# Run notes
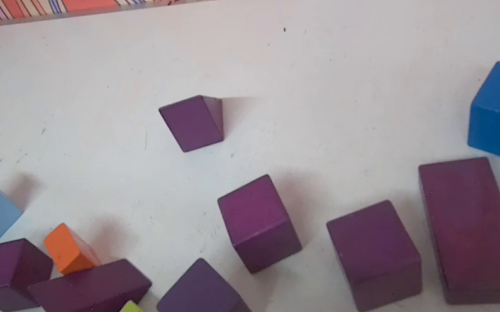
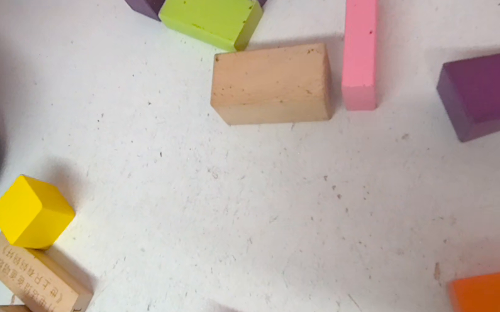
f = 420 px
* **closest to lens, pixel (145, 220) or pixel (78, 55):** pixel (145, 220)
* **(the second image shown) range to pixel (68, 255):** 26.3 centimetres
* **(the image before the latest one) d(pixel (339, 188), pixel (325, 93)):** 7.2 centimetres
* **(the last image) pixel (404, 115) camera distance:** 22.8 centimetres
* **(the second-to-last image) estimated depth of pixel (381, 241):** 18.2 centimetres
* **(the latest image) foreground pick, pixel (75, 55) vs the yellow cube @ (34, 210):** the yellow cube @ (34, 210)
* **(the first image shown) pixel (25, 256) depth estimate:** 24.8 centimetres
